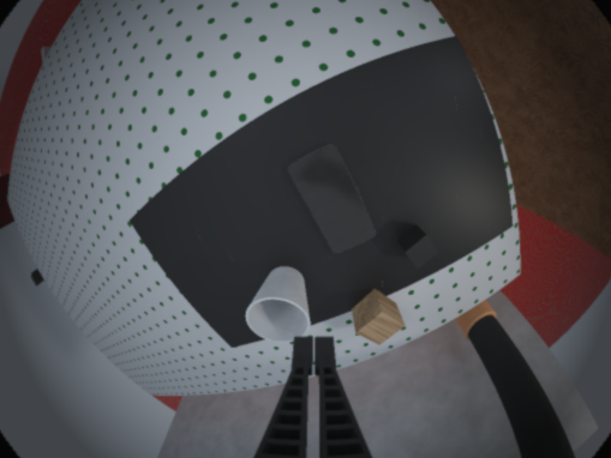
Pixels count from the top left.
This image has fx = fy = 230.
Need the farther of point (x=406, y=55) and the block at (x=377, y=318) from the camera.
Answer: I think the block at (x=377, y=318).
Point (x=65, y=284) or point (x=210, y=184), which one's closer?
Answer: Closer: point (x=210, y=184)
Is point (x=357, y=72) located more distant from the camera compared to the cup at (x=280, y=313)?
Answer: no
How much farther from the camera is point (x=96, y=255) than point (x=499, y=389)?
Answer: Roughly 155 millimeters.
